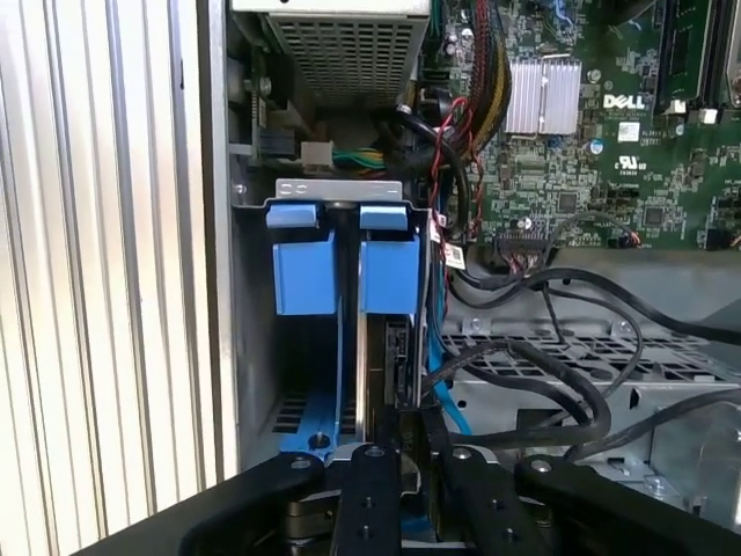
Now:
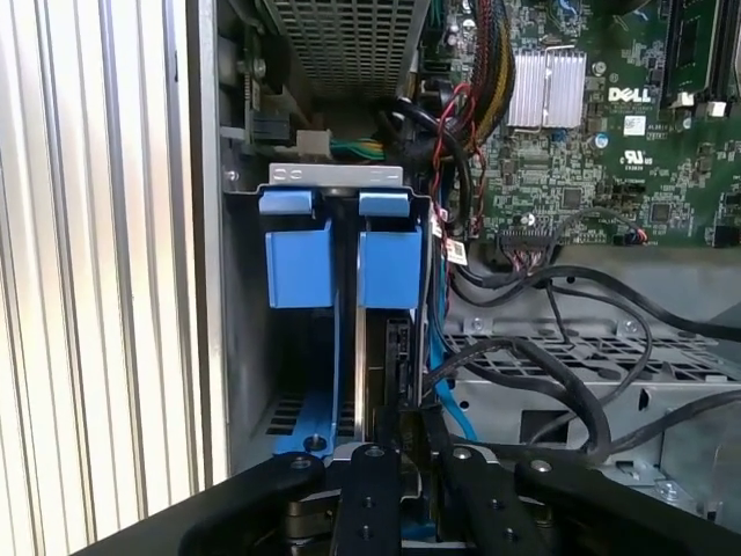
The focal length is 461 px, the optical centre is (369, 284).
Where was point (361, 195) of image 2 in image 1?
[362, 209]
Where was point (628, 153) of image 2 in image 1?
[622, 158]
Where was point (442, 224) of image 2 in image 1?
[441, 229]
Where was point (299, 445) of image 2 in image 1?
[304, 443]
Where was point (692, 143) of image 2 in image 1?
[685, 148]
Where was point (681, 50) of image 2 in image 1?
[674, 58]
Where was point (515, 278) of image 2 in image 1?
[512, 280]
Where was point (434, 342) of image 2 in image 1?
[433, 344]
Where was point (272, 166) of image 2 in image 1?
[279, 181]
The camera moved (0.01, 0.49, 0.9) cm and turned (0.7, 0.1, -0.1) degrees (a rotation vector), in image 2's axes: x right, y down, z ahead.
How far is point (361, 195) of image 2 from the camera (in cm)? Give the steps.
In image 1: (362, 209)
Lens distortion: small
With the camera's turn undone = (362, 209) rotated by (-0.7, -0.1, 0.1) degrees = (361, 215)
Disparity in y = 215 - 195 = 20 px
Pixels from centre = 215 - 284 = -69 px
Depth = (focal length · move down - pixels from centre · move ahead) / disparity = (461 · 0.49 - (-69) · 0.9) / 20 = (225.89 - (-62.1)) / 20 = 287.99 / 20 = 14.4 cm
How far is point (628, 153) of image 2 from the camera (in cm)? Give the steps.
In image 1: (622, 158)
Lens distortion: small
With the camera's turn undone = (622, 158) rotated by (-0.7, -0.1, 0.1) degrees = (620, 165)
Disparity in y = 165 - 153 = 12 px
Pixels from centre = 165 - 284 = -119 px
Depth = (focal length · move down - pixels from centre · move ahead) / disparity = (461 · 0.49 - (-119) · 0.9) / 12 = (225.89 - (-107.1)) / 12 = 332.99 / 12 = 27.7 cm
